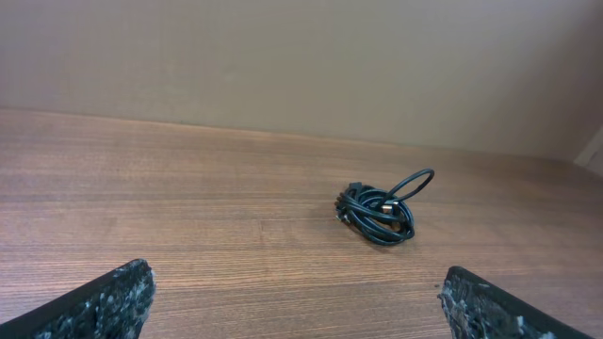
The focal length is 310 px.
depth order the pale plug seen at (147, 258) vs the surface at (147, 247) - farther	not in the image
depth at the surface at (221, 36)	52.5 cm
